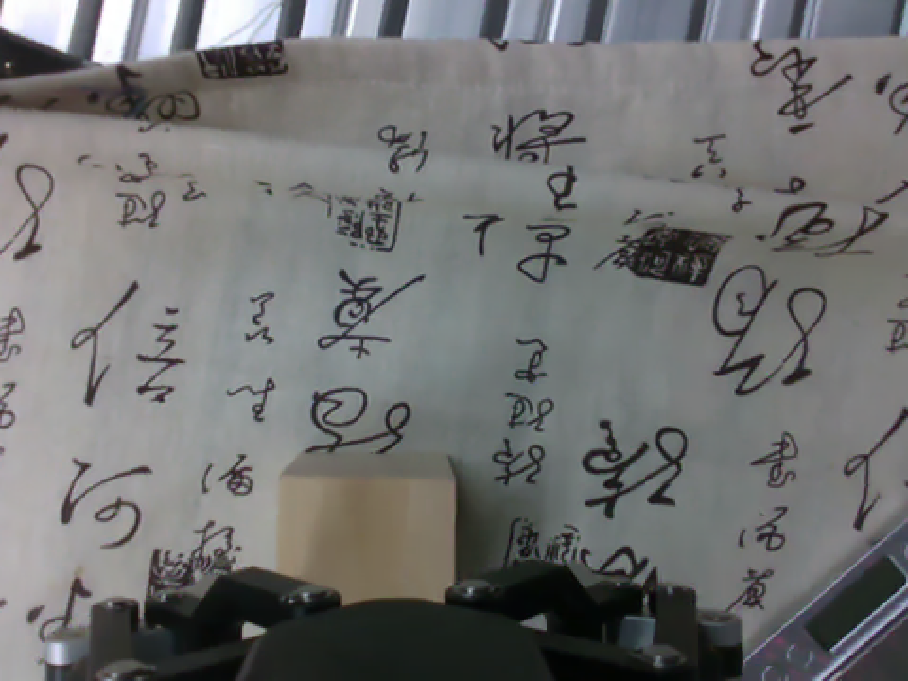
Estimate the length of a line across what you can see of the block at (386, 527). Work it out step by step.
Real span: about 5.7 cm
Opposite edges: (279, 527), (454, 527)
Apparent span = 454 - 279 = 175 px
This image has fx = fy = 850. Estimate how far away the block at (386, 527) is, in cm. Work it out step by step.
Distance = focal length * real span / apparent span = 850 * 5.7 / 175 = 27.7 cm
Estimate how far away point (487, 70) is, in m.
0.33
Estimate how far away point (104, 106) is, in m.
0.32
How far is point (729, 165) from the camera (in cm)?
33.7
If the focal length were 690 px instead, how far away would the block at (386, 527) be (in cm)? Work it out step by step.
Distance = focal length * real span / apparent span = 690 * 5.7 / 175 = 22.5 cm
